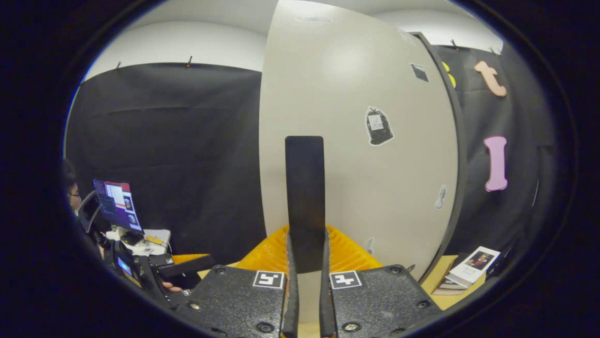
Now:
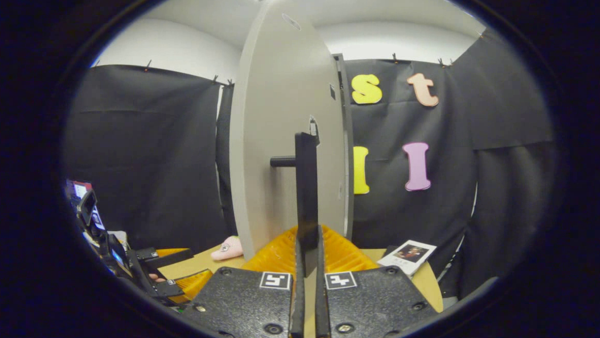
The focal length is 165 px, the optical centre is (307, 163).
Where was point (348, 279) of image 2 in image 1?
on the gripper
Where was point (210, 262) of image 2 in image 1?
hidden
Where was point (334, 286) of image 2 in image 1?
on the gripper
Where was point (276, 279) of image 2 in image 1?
on the gripper
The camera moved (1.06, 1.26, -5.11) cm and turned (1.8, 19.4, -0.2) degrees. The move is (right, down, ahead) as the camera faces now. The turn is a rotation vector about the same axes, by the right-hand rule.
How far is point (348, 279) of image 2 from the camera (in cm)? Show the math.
In image 1: it moves with the camera, so can't triangulate
Depth ≈ 5.8 cm
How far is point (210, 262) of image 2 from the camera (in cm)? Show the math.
In image 1: hidden, so can't triangulate
Depth ≈ 49.3 cm
